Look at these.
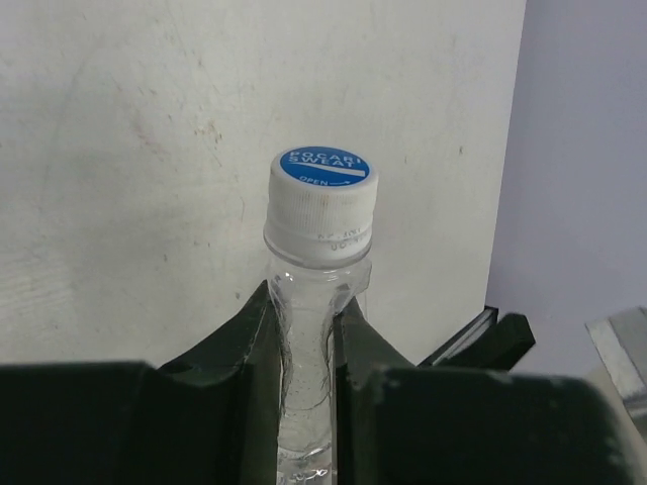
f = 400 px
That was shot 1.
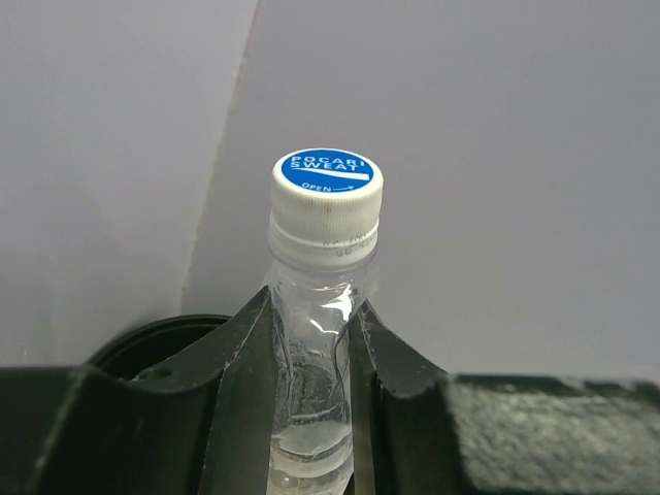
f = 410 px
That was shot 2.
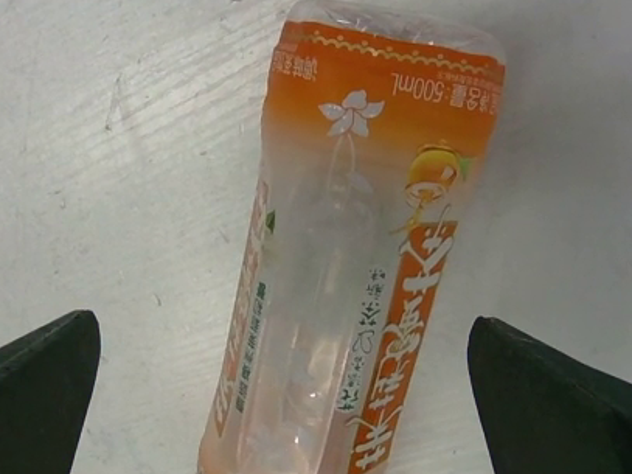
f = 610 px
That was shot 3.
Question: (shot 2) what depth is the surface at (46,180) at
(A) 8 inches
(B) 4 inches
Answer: A

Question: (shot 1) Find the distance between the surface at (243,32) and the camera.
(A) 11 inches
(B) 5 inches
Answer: A

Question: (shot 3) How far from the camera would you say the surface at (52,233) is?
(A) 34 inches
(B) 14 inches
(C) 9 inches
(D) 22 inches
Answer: C

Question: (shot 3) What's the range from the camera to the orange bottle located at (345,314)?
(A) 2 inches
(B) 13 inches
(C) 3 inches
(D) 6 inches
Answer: D

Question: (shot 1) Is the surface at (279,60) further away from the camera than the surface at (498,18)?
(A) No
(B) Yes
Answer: A

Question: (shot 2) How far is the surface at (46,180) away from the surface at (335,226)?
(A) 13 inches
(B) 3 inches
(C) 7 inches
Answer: C

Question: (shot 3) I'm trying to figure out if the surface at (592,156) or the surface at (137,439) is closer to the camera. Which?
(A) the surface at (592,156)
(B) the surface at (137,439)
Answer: A

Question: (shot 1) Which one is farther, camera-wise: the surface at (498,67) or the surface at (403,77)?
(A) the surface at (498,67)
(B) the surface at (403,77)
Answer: A

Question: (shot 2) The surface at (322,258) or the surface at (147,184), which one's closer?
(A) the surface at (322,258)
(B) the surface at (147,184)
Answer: A

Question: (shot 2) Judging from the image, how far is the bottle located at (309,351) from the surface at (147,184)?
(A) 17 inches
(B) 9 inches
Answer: B

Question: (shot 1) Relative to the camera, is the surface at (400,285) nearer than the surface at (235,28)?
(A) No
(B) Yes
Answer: A

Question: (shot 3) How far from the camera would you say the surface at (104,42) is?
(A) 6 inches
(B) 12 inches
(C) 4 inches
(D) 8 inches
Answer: D

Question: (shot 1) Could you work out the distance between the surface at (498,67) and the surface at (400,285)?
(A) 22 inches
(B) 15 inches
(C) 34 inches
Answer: B

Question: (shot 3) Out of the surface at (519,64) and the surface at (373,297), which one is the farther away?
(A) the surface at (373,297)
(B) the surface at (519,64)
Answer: B

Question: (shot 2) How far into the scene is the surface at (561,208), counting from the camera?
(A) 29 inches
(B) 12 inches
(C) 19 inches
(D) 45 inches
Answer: B

